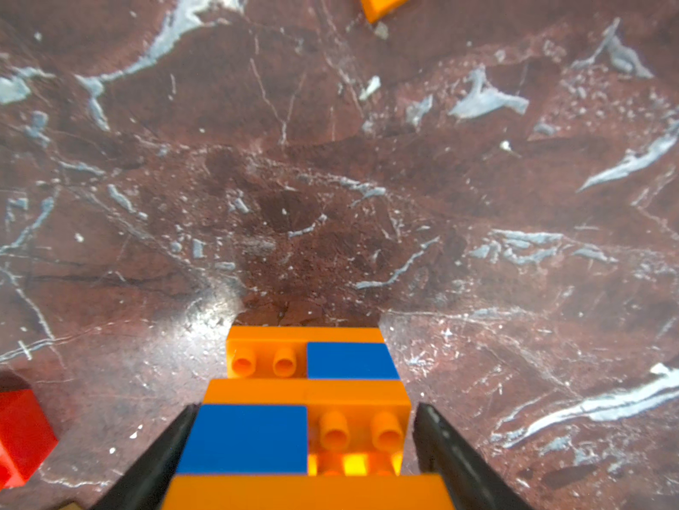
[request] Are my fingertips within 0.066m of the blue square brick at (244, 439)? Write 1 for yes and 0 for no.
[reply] 1
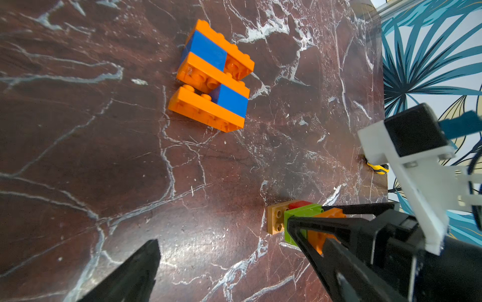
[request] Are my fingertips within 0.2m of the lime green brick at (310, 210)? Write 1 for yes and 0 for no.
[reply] 1
